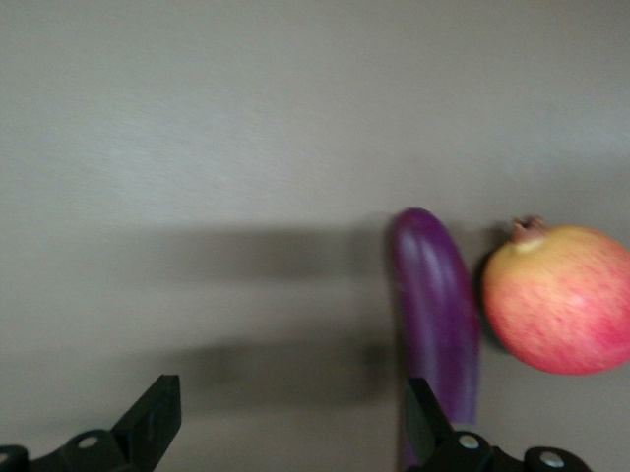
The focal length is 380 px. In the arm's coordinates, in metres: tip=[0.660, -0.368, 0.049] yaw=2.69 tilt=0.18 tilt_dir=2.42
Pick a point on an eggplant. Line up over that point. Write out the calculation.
Eggplant: at (434, 284)
Spot straight below the gripper: (283, 335)
Offset right in the image ≈ 0.076 m
Offset up in the image ≈ 0.034 m
Image right, in the arm's axes = (cos(yaw), sin(yaw)) = (cos(2.69), sin(2.69)) = (-0.900, 0.436)
Image up, in the arm's axes = (-sin(yaw), cos(yaw)) = (-0.436, -0.900)
Move = offset right · image right + offset up · image up = 0.076 · (-0.900, 0.436) + 0.034 · (-0.436, -0.900) = (-0.083, 0.003) m
Goal = tip + move = (0.660, -0.368) + (-0.083, 0.003) = (0.577, -0.365) m
Distance to move = √((-0.083)² + 0.003²) = 0.083 m
Lined up to begin with (within 0.02 m)? 0.083 ≥ 0.02, so no
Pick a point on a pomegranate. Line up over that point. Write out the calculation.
Pomegranate: at (556, 282)
Spot straight below the gripper: (283, 335)
Offset right in the image ≈ 0.122 m
Offset up in the image ≈ 0.039 m
Image right, in the arm's axes = (cos(yaw), sin(yaw)) = (cos(2.69), sin(2.69)) = (-0.900, 0.436)
Image up, in the arm's axes = (-sin(yaw), cos(yaw)) = (-0.436, -0.900)
Move = offset right · image right + offset up · image up = 0.122 · (-0.900, 0.436) + 0.039 · (-0.436, -0.900) = (-0.127, 0.018) m
Goal = tip + move = (0.660, -0.368) + (-0.127, 0.018) = (0.533, -0.350) m
Distance to move = √((-0.127)² + 0.018²) = 0.128 m
Lined up to begin with (within 0.02 m)? 0.128 ≥ 0.02, so no
